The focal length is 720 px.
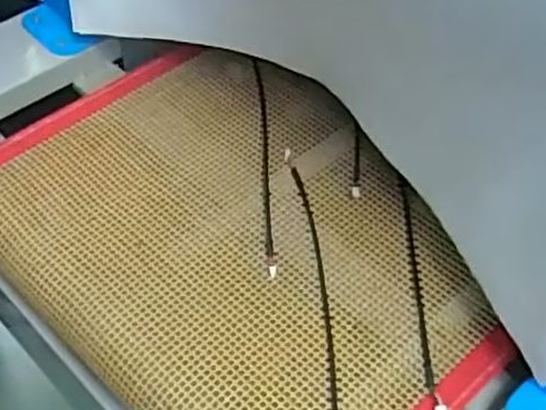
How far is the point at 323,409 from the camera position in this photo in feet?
1.446

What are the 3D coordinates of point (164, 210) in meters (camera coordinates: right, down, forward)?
(-0.084, 0.005, 0.554)

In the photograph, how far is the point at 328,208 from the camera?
552 mm

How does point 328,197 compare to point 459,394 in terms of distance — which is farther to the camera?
point 328,197

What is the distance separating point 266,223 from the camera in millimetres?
540

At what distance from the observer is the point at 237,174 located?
0.569 meters

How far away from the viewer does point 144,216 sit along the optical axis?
1.812 feet

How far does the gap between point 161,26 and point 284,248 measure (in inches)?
8.55

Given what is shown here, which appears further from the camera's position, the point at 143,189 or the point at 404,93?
the point at 143,189

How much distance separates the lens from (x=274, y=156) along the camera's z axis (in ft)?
1.904

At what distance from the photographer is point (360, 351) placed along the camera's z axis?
0.471 m

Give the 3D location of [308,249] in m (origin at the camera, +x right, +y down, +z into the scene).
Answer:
(0.025, 0.033, 0.524)

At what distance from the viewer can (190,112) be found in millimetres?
612

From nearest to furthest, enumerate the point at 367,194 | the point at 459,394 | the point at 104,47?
the point at 459,394, the point at 367,194, the point at 104,47

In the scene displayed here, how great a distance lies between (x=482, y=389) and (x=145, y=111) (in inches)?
13.57

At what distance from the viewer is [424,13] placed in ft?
1.363

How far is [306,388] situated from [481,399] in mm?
112

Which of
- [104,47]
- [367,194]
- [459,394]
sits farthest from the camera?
[104,47]

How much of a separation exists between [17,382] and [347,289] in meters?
0.727

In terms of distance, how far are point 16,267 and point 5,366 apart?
2.010 ft

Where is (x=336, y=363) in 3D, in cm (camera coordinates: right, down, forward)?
(4.1, 10.3, 46.5)

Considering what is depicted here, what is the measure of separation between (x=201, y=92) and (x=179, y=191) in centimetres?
10.9

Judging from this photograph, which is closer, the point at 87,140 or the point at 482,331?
the point at 482,331
